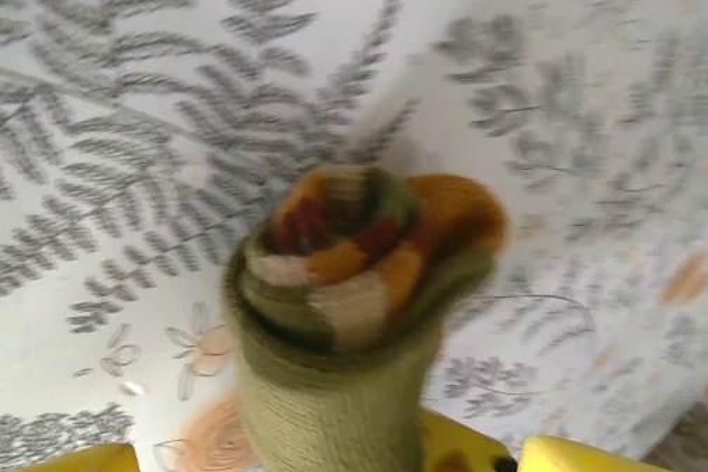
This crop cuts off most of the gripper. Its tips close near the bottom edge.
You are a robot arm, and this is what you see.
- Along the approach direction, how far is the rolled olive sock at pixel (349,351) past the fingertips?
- 0.014 metres
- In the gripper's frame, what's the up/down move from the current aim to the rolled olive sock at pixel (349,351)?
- 0.014 metres up
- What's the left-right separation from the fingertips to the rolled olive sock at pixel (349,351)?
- 0.004 metres to the right
